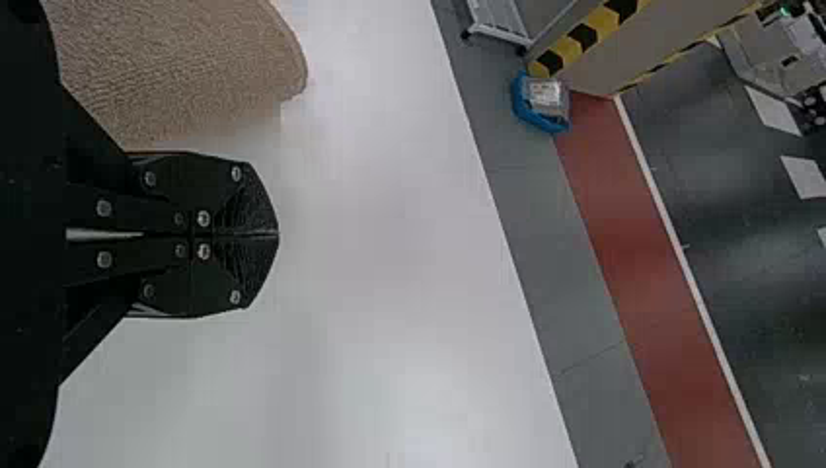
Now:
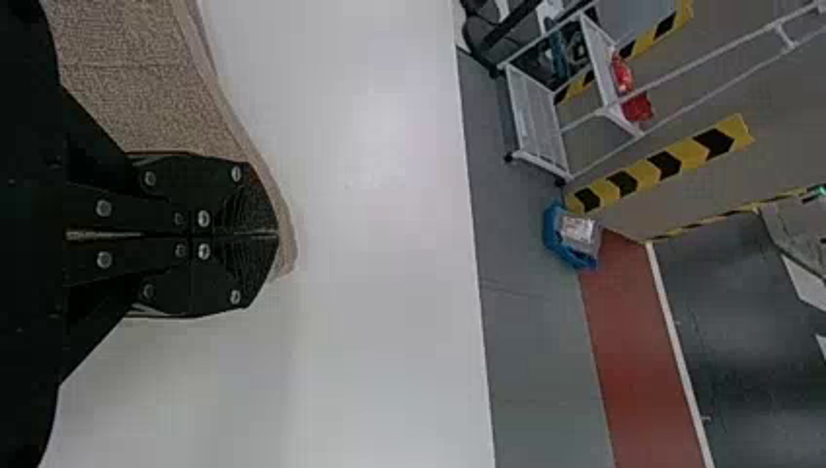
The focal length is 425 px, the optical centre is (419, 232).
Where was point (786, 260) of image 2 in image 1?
[749, 90]
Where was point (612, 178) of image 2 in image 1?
[572, 33]
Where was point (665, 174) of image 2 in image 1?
[623, 16]
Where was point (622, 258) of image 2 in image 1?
[592, 116]
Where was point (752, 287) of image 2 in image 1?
[720, 123]
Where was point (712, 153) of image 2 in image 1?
out of view
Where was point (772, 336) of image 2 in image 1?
[741, 165]
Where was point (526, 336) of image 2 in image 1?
[515, 204]
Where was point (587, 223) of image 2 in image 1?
[554, 86]
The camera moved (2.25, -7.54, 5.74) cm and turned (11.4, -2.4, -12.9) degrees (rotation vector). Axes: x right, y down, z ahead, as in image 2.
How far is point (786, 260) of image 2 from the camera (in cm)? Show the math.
In image 1: (749, 90)
Lens distortion: small
Corrected for the turn = (749, 90) rotated by (-11.4, 2.4, 12.9) degrees = (783, 254)
Shift in y = 254 - 260 = -6 px, too small to triangulate
Estimated depth: about 533.2 cm
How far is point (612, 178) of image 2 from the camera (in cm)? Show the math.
In image 1: (572, 33)
Lens distortion: small
Corrected for the turn = (572, 33) rotated by (-11.4, 2.4, 12.9) degrees = (612, 164)
Shift in y = 164 - 178 = -14 px
Pixels from centre = 164 - 232 = -68 px
Depth = (focal length * move down - pixels from centre * move ahead) / shift = (425 * (-7.54) - (-68) * 5.74) / (-14) = (-3204.5 - (-390.32)) / (-14) = -2814.18 / (-14) = 201.0 cm
